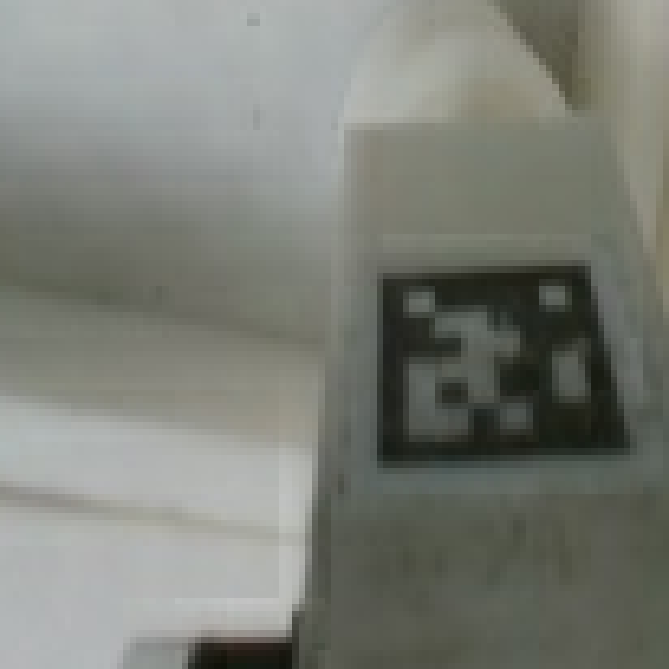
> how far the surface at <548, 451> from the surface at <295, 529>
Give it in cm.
6.8
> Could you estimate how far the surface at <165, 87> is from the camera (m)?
0.152
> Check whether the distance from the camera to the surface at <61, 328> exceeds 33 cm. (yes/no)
No.
